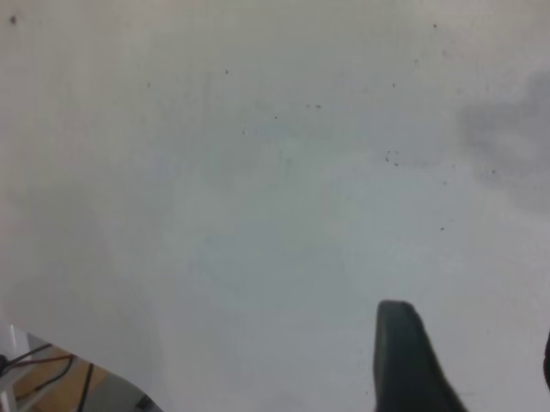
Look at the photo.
camera to point (235, 75) distance pls about 24 centimeters
Between point (337, 186) and point (207, 211), what's closest to the camera? point (337, 186)
For this image, determine the depth of point (35, 77). about 29 centimeters
Depth of point (134, 172) from the viewer? about 29 centimeters
So how far away from us is point (485, 106) in this picture? about 20 centimeters
Determine whether point (521, 320) is located at a distance greater than 10 centimeters from the camera. True or false? true
